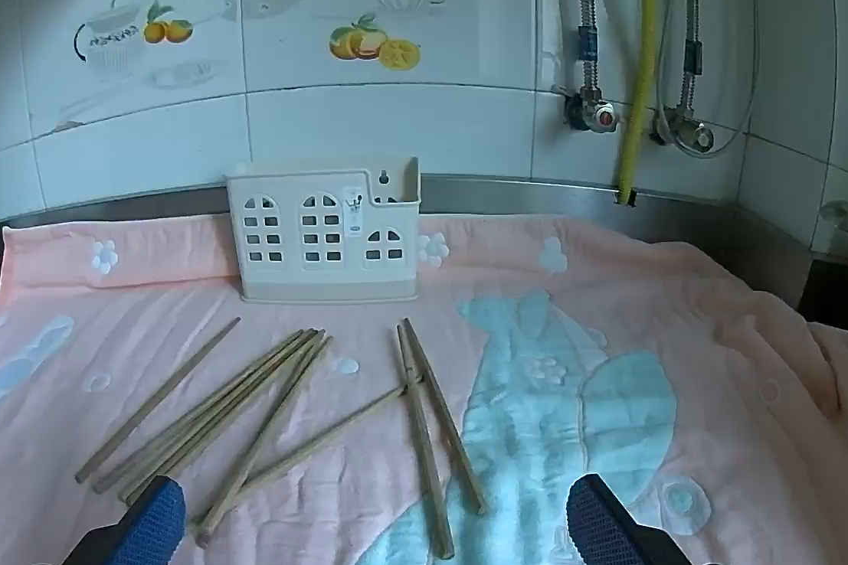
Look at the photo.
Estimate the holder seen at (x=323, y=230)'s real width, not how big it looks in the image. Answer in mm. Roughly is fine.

Approx. 185 millimeters.

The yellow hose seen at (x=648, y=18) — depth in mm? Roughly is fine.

Approx. 353 millimeters.

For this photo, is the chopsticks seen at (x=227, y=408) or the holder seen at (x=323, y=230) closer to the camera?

The chopsticks.

